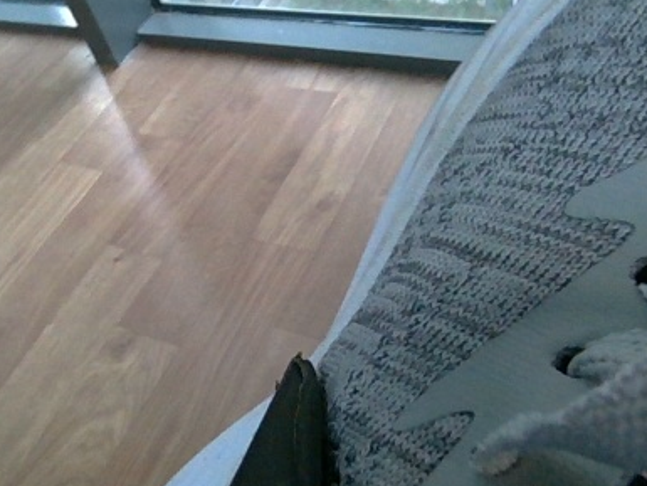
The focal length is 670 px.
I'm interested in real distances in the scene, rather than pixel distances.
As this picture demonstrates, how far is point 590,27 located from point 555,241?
4.5 centimetres

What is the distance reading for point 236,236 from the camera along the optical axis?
3.058 ft

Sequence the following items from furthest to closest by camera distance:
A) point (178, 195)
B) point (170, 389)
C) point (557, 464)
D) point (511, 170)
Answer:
1. point (178, 195)
2. point (170, 389)
3. point (511, 170)
4. point (557, 464)

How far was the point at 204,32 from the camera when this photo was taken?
1302mm

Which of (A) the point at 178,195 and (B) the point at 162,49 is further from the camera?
(B) the point at 162,49

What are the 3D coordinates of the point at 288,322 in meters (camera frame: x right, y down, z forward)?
(-0.044, 0.096, 0.814)

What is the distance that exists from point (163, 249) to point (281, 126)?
291 mm

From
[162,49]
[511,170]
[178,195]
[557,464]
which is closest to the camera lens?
[557,464]

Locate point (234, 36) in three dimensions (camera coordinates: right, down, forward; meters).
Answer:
(-0.172, -0.396, 1.271)

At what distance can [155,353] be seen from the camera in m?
0.83

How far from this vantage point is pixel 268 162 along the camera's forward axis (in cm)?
102.9

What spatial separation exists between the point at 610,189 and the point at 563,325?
0.02m

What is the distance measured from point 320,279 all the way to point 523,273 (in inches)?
30.26

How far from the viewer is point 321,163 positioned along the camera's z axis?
3.287 feet

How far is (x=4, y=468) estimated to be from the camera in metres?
0.77

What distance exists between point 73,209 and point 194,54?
436 mm

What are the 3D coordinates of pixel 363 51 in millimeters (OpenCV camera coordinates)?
(66, -323, 1138)

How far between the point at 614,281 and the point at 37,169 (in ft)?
3.95

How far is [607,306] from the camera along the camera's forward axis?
7.4 cm

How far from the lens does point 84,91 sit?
1295 mm

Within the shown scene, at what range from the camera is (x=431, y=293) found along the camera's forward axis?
0.294 ft

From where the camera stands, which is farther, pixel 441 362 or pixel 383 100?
pixel 383 100

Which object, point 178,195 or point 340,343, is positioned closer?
point 340,343
